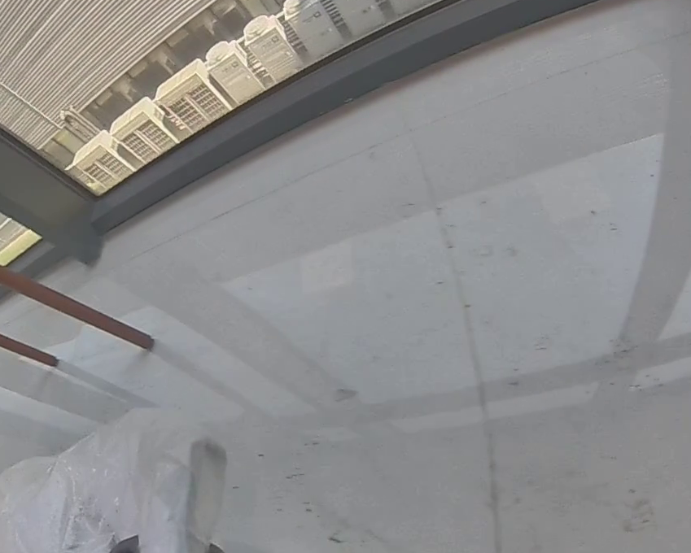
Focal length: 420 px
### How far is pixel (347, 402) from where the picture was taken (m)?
0.491 metres.

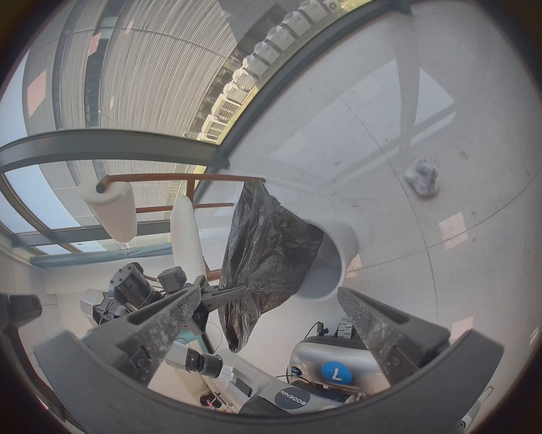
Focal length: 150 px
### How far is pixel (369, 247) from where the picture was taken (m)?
0.442 metres.

